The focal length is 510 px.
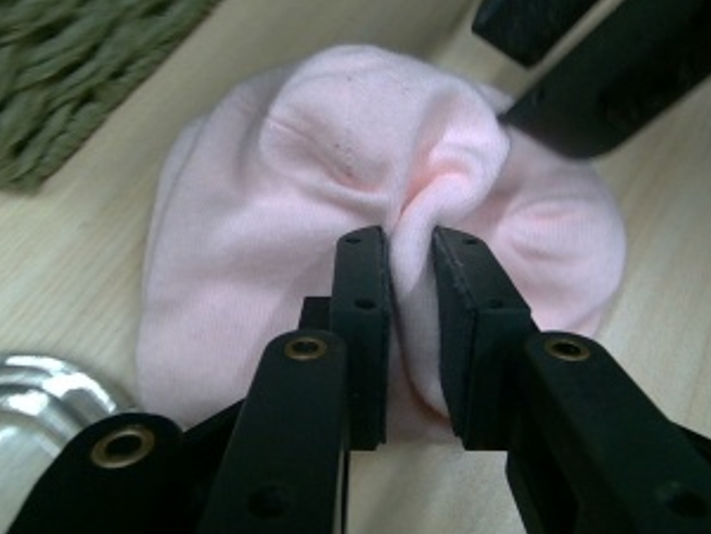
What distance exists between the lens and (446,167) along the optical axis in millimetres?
94

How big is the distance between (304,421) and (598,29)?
0.087m

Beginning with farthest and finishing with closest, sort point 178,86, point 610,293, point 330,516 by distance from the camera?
point 178,86 > point 610,293 > point 330,516

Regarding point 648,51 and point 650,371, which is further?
point 650,371

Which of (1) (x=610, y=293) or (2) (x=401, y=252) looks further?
(1) (x=610, y=293)

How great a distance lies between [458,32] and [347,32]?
34 millimetres

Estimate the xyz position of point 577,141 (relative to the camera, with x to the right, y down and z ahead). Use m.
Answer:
(0.046, -0.026, 0.105)

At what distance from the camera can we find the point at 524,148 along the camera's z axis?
0.104 metres

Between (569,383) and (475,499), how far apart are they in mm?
65

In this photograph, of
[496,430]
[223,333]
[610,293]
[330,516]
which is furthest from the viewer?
[610,293]

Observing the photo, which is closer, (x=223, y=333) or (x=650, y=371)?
(x=223, y=333)

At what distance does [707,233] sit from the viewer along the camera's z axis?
5.50 inches

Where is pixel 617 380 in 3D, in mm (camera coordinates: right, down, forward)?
(31, 13, 60)

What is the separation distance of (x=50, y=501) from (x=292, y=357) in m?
0.029

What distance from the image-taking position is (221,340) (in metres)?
0.098

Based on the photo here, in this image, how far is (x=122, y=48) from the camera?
0.412ft

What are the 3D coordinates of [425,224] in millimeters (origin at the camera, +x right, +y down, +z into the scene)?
(13, -8, 92)

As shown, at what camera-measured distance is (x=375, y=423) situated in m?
0.074

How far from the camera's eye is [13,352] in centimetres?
11.6

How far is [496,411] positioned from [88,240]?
0.103 m

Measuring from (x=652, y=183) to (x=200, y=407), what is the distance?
5.23 inches

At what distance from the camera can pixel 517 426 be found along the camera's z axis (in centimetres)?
6.9

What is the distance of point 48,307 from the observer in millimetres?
120
